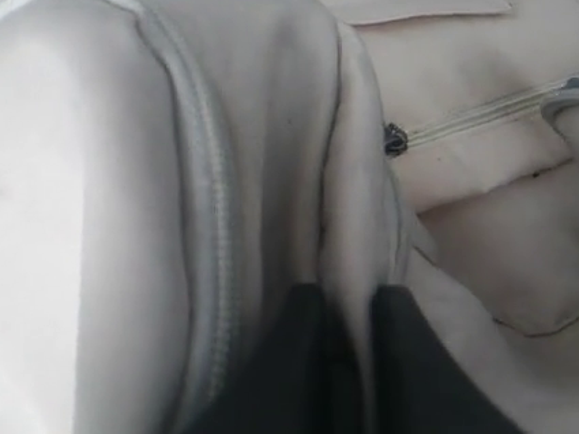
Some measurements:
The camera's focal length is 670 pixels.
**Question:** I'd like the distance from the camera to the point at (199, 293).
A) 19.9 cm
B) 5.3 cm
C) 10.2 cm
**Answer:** C

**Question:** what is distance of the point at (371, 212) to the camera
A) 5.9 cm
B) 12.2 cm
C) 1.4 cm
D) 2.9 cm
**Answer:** B

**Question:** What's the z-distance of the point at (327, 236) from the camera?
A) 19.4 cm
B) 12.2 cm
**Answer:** B

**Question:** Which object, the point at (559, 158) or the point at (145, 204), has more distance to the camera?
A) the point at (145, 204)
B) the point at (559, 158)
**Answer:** B

